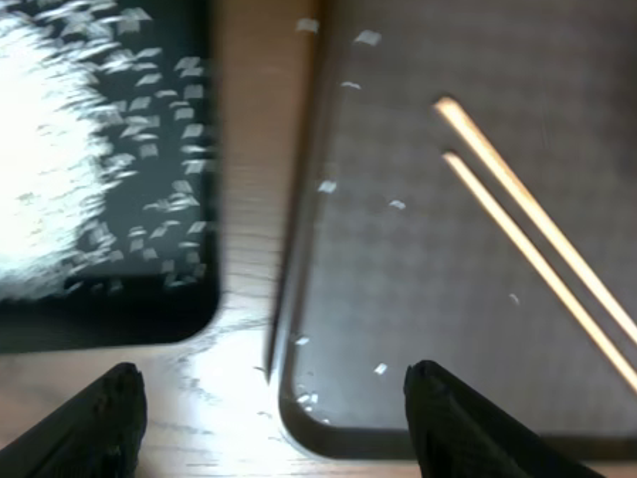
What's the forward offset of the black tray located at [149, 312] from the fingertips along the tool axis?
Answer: ~0.120 m
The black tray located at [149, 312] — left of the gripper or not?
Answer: Yes
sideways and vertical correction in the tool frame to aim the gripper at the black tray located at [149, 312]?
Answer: Left 0.062 m and down 0.072 m
